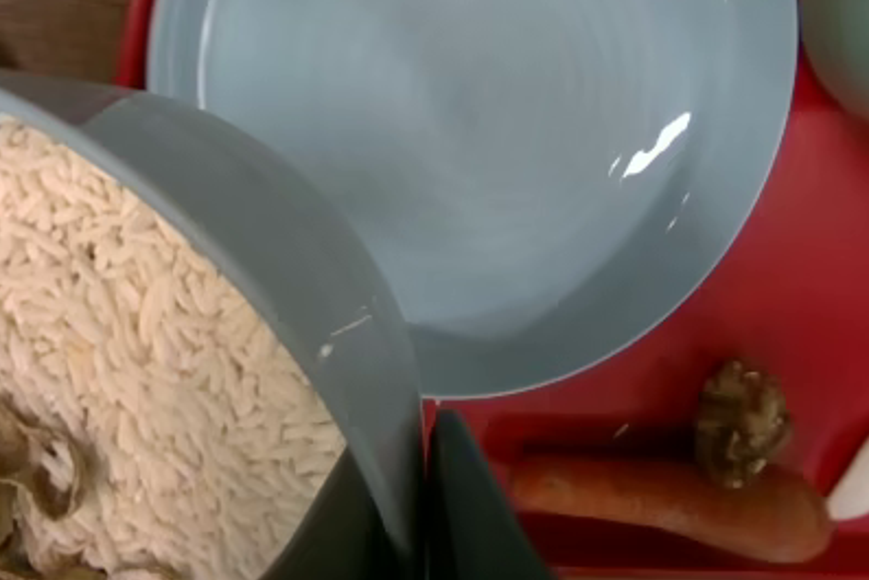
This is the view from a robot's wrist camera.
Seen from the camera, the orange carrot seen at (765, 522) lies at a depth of 10.1 inches.
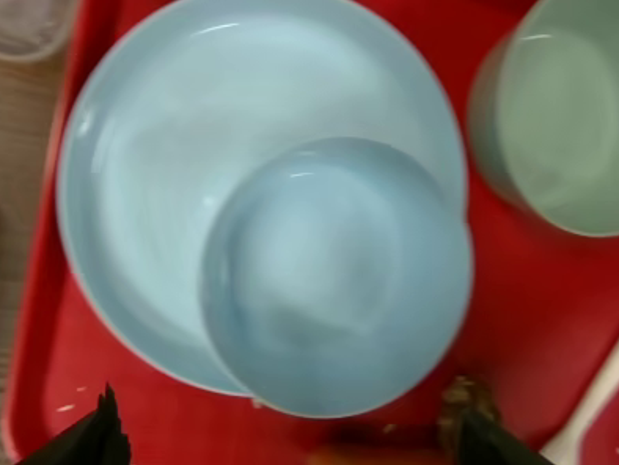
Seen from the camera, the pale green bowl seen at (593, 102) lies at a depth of 11.2 inches.
